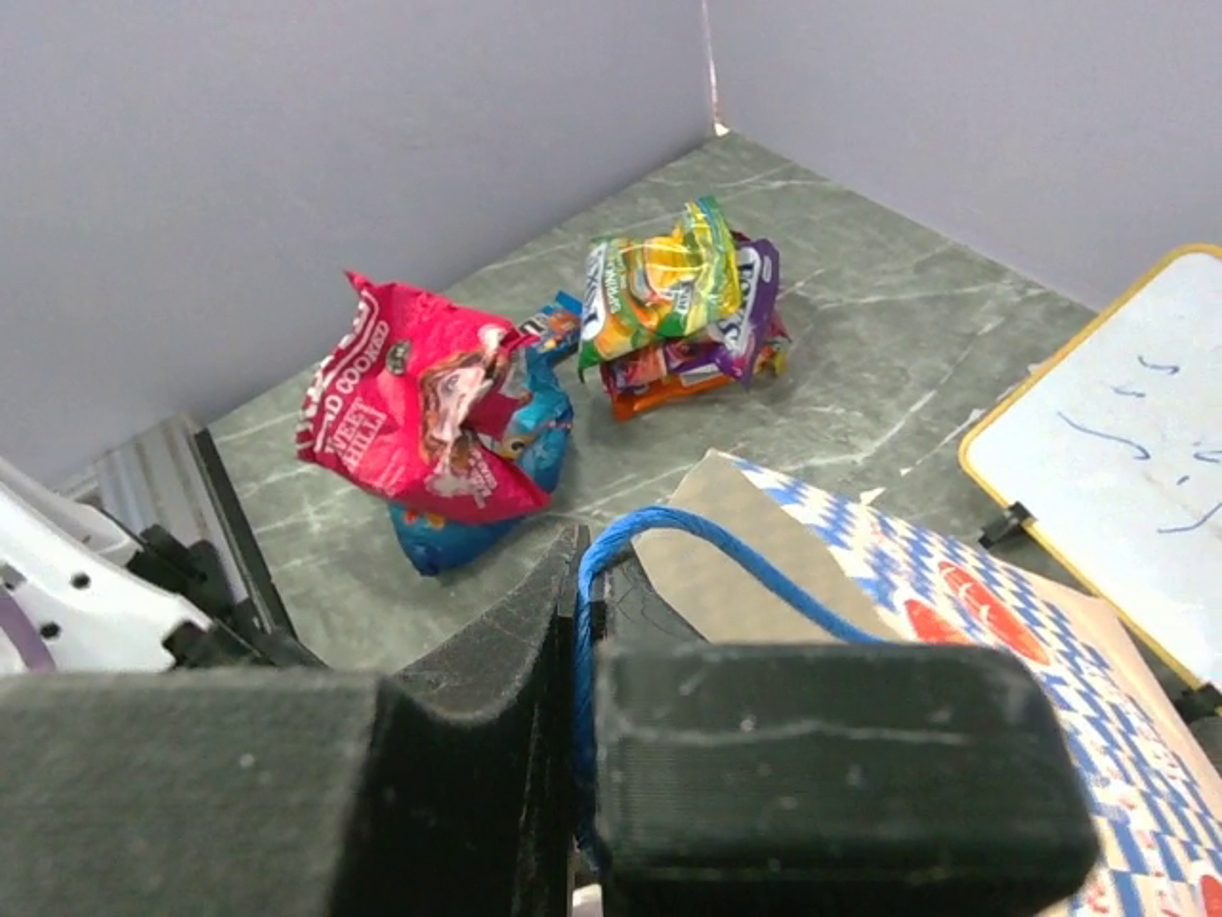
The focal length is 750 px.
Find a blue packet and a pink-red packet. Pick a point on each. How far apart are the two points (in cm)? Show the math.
Blue packet: at (434, 543), depth ≈ 57.3 cm
Pink-red packet: at (422, 377), depth ≈ 54.4 cm
Offset in the image plane ≈ 12.4 cm
Depth offset = 57.3 - 54.4 = 2.9 cm
Distance = √(offset in the image plane² + depth offset²) = √(12.4² + 2.9²) = 12.7 cm
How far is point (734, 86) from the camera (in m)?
0.903
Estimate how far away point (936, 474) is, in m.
0.579
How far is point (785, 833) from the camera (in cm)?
3.5
